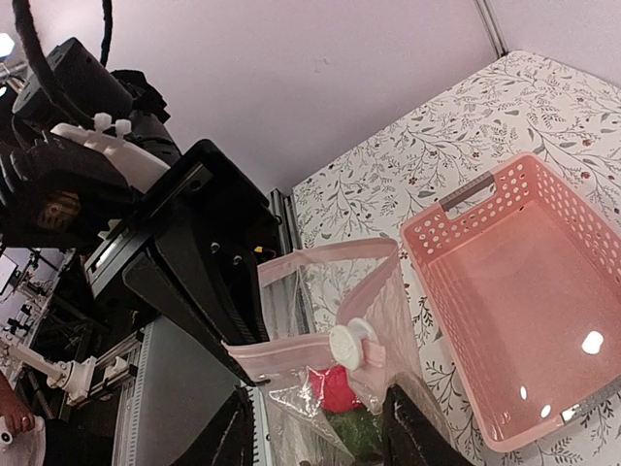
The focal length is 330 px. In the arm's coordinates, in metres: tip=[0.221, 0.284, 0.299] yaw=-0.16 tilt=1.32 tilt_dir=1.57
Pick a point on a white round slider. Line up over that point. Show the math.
White round slider: at (351, 342)
Spot straight below the gripper: (470, 458)
Error right in the picture ≈ 0.013 m (measured parallel to the ground, though from here the point appears left of the landing spot)
Error up in the picture ≈ 0.018 m
Picture right, in the arm's axes = (cos(yaw), sin(yaw)) = (cos(-0.16), sin(-0.16)) = (0.987, -0.159)
Picture up, in the arm's axes = (-sin(yaw), cos(yaw)) = (0.159, 0.987)
Move = error right × picture right + error up × picture up = 0.013 × (0.987, -0.159) + 0.018 × (0.159, 0.987) = (0.016, 0.016) m
Goal = tip + move = (0.221, 0.284) + (0.016, 0.016) = (0.237, 0.300) m
Distance to move = √(0.016² + 0.016²) = 0.023 m
Lined up before the move (within 0.02 m)? 0.023 ≥ 0.02, so no
